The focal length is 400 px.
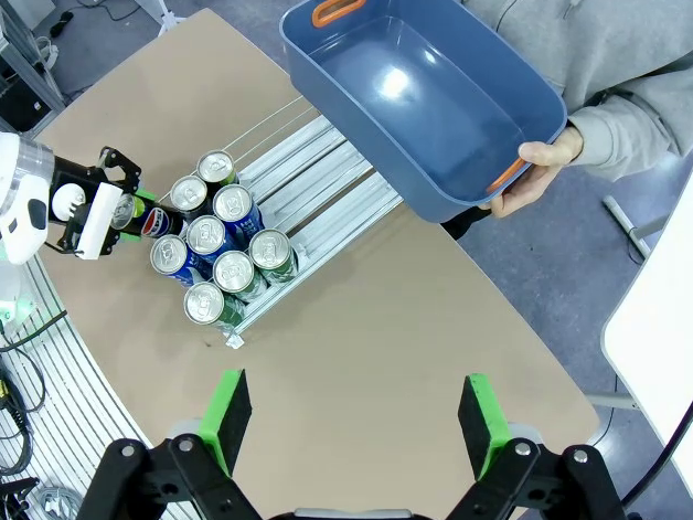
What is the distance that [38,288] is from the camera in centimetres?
72.0

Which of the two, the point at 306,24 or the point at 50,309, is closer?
the point at 306,24

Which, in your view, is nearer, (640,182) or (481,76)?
(481,76)

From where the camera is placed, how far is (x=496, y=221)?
1612mm

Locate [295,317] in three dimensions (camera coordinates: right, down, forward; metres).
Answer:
(-0.079, 0.088, 0.603)

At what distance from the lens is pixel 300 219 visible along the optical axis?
63.3 cm

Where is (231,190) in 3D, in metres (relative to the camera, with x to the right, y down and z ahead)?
(-0.150, -0.091, 0.499)

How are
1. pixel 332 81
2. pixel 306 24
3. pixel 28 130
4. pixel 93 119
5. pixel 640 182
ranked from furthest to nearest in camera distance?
pixel 640 182
pixel 28 130
pixel 93 119
pixel 306 24
pixel 332 81

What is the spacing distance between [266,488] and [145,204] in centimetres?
45.5

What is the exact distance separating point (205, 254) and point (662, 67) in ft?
2.083

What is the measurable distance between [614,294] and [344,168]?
1.574m

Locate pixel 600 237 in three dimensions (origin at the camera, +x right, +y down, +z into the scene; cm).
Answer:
(120.4, -11.2, 161.9)

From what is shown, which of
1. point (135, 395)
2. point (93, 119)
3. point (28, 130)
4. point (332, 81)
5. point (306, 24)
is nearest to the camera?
point (332, 81)

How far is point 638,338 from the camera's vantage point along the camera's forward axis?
24.48 inches

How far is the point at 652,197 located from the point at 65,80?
3.285 m

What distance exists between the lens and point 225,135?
2.197ft

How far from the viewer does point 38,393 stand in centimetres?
66.5

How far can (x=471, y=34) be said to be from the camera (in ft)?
1.303

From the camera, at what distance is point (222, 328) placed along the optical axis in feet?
1.876

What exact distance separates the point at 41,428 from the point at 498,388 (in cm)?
95.1

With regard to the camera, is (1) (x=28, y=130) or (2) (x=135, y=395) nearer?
(2) (x=135, y=395)

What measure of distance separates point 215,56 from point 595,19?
684 millimetres

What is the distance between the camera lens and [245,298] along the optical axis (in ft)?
1.793
